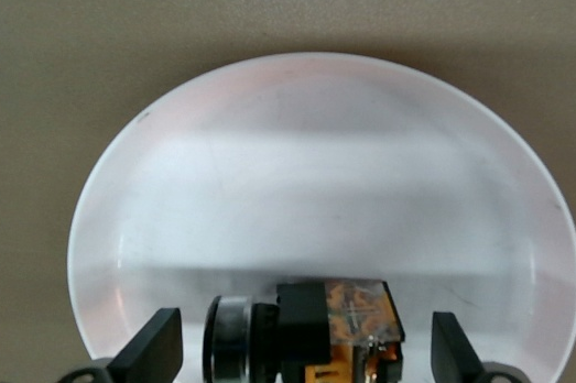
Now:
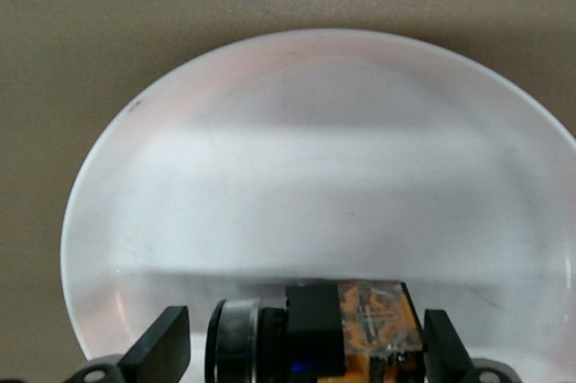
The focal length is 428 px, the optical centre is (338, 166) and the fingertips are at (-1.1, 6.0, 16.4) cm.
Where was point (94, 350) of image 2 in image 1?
[95, 343]
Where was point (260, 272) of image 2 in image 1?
[253, 269]
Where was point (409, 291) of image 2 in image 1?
[389, 288]
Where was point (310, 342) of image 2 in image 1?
[299, 333]
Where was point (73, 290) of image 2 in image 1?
[77, 286]
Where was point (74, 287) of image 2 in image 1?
[78, 284]
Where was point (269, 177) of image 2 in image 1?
[263, 183]
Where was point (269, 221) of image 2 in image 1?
[262, 223]
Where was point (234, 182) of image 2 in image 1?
[230, 187]
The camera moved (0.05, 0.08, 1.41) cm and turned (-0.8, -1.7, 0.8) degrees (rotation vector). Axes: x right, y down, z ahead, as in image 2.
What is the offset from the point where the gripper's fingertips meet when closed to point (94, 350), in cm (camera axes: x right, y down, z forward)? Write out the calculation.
Same point in image 1: (95, 343)
Lens distortion: small
With the camera's turn undone = (95, 343) rotated by (0.8, 1.7, -0.8) degrees = (115, 336)
Shift in x = 115 - 94 = 21 px
Pixels from centre = 115 - 338 = -223 px
Depth = (focal length * move right - pixels from centre * move ahead) / shift = (428 * 0.05 - (-223) * 1.41) / 21 = (21.4 - (-314.43)) / 21 = 335.83 / 21 = 16.0 cm
Right of the camera ≈ -9.3 cm
Down from the camera ≈ 7.0 cm
From the fingertips = (right, down, depth) - fingertips = (-9.3, 7.0, 16.0) - (-1.1, 6.0, 16.4) = (-8.2, 1.0, -0.4) cm
Is that point where the fingertips would close? no
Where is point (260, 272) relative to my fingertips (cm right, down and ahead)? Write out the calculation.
Same point in image 1: (253, 269)
Lens distortion: small
With the camera's turn undone = (253, 269) rotated by (0.8, 1.7, -0.8) degrees = (268, 263)
Shift in y = 263 - 272 = -9 px, too small to triangulate
Estimated depth ≈ 15.8 cm
Right of the camera = (x - centre x) * depth / focal length = (260 - 338) * 15.8 / 428 = -2.9 cm
Down from the camera = (y - centre y) * depth / focal length = (272 - 166) * 15.8 / 428 = 3.9 cm
From the fingertips = (right, down, depth) - fingertips = (-2.9, 3.9, 15.8) - (-1.1, 6.0, 16.4) = (-1.8, -2.1, -0.6) cm
Is that point where the fingertips would close? no
